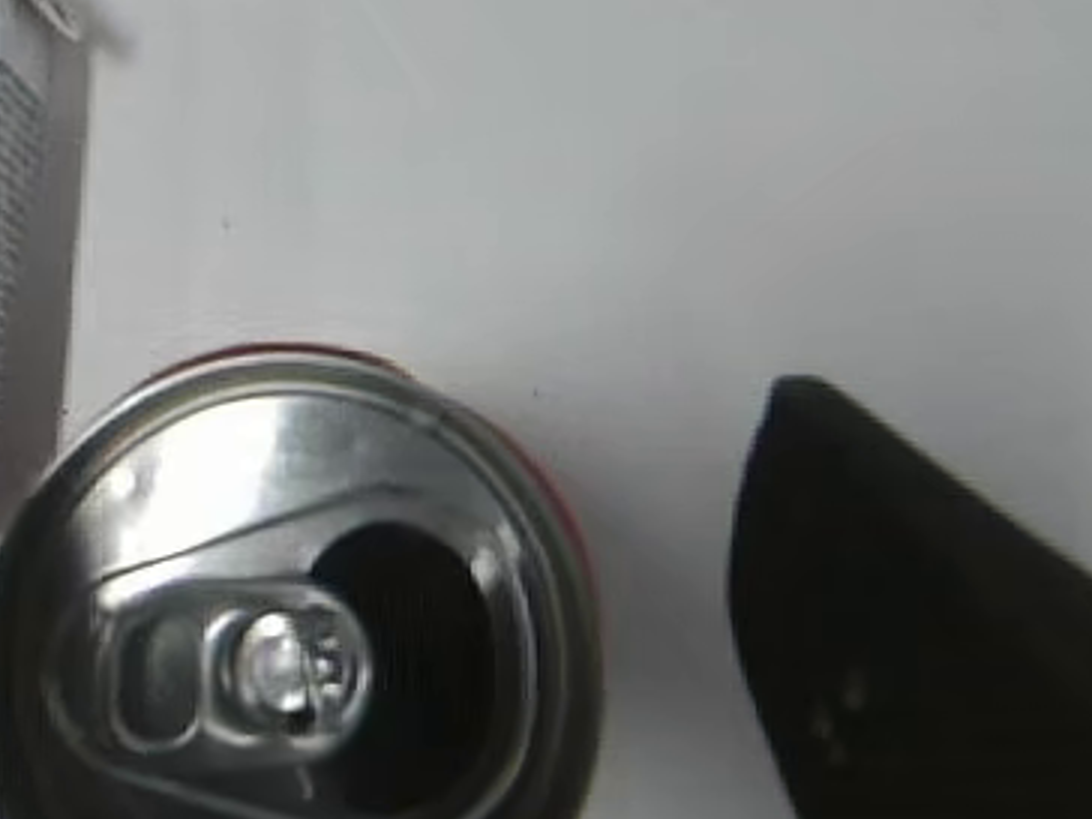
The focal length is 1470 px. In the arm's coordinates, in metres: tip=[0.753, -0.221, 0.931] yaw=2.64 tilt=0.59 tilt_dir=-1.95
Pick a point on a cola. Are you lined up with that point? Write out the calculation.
Cola: pixel (286, 679)
Spot straight below the gripper: (337, 509)
Gap right in the picture ≈ -0.004 m
Gap up in the picture ≈ -0.014 m
Picture right, in the arm's axes = (cos(yaw), sin(yaw)) = (cos(2.64), sin(2.64)) = (-0.877, 0.481)
Picture up, in the arm's axes = (-sin(yaw), cos(yaw)) = (-0.481, -0.877)
Move = gap right × picture right + gap up × picture up = -0.004 × (-0.877, 0.481) + (-0.014) × (-0.481, -0.877) = (0.010, 0.010) m
New position = tip + move = (0.753, -0.221) + (0.010, 0.010) = (0.763, -0.211) m
Distance to move = √(0.010² + 0.010²) = 0.014 m
Lined up (within 0.02 m)? 0.014 < 0.02, so yes
